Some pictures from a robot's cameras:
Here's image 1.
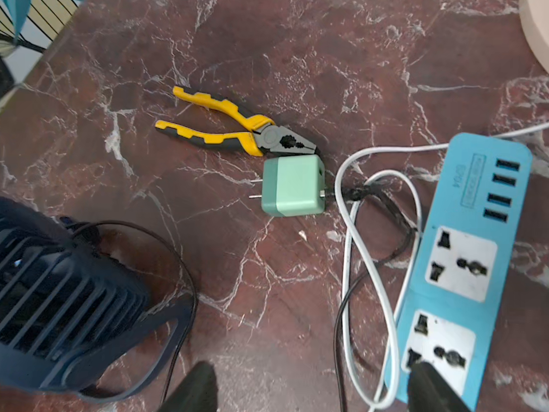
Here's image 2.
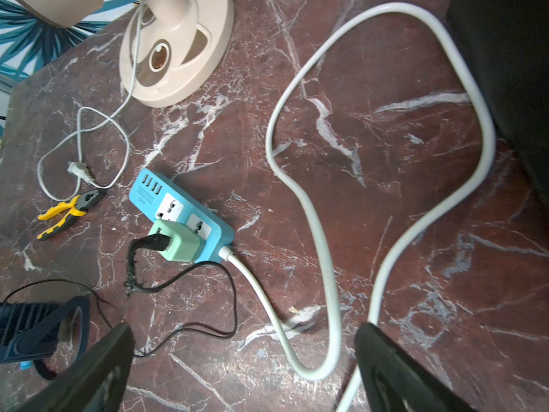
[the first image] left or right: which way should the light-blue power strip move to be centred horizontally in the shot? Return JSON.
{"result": "left"}
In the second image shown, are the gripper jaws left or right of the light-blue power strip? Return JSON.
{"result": "right"}
